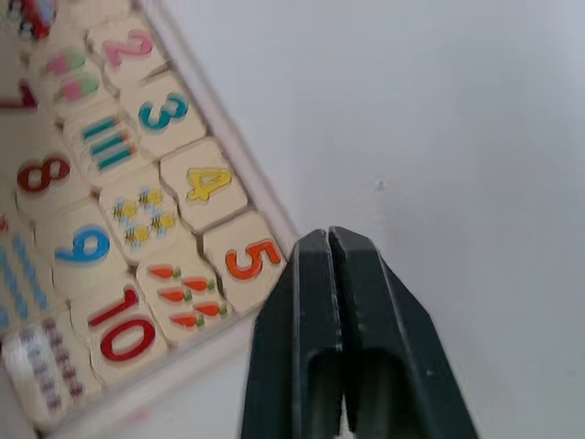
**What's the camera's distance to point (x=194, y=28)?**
Roughly 17 centimeters.

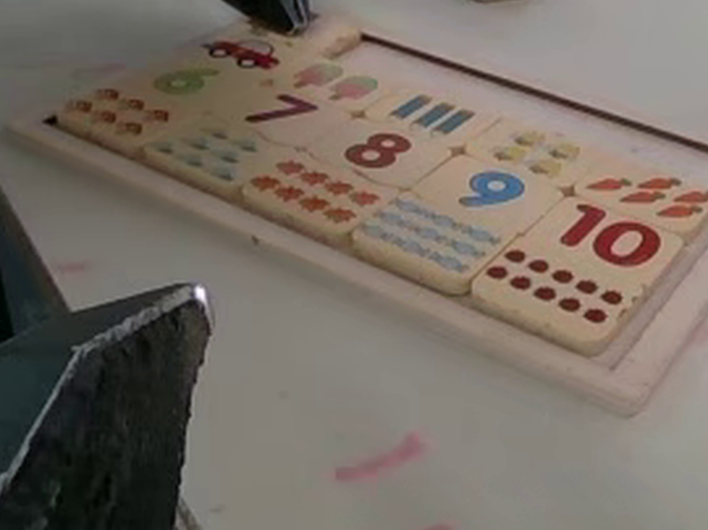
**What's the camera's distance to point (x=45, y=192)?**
Roughly 28 centimeters.

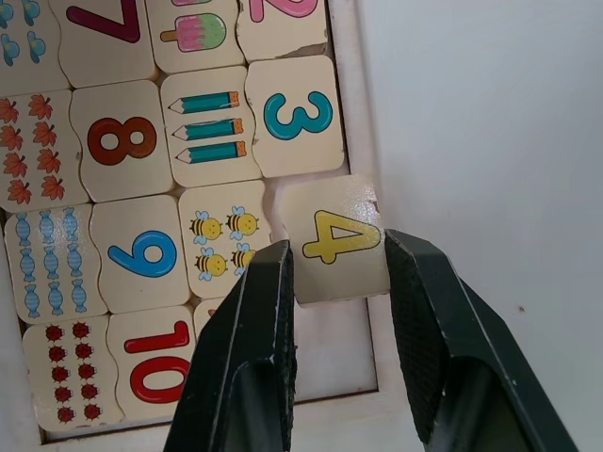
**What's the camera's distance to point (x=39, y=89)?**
Roughly 11 centimeters.

